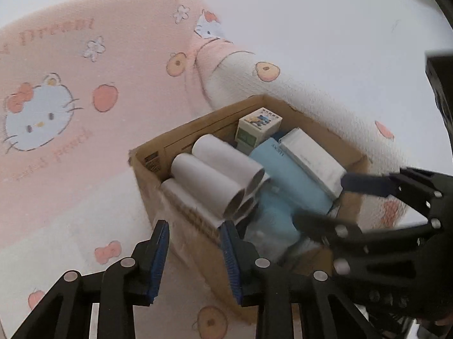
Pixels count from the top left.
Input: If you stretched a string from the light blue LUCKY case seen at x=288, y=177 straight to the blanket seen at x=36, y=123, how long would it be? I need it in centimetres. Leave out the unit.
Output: 49.1
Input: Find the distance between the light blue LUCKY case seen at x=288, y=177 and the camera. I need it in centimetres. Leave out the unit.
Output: 26.2
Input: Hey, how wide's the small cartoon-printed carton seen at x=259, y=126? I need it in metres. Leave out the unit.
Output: 0.052
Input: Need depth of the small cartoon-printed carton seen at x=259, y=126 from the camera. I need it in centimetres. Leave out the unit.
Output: 29.4
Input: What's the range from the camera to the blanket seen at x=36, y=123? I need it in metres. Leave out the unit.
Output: 0.302
